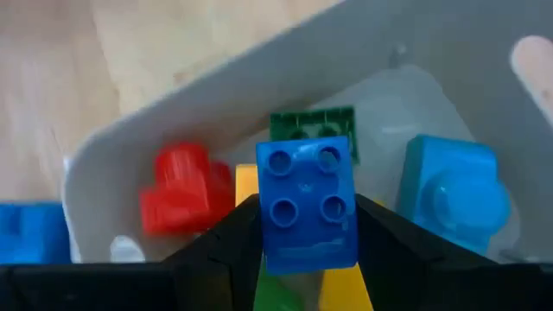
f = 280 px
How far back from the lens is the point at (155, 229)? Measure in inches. around 4.8 inches
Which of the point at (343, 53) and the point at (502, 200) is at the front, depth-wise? the point at (502, 200)
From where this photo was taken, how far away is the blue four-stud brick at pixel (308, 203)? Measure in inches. around 3.6 inches
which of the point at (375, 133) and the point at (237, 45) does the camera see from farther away the point at (237, 45)
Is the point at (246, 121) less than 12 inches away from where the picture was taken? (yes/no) yes
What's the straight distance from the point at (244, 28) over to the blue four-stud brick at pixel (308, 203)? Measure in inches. around 6.1 inches
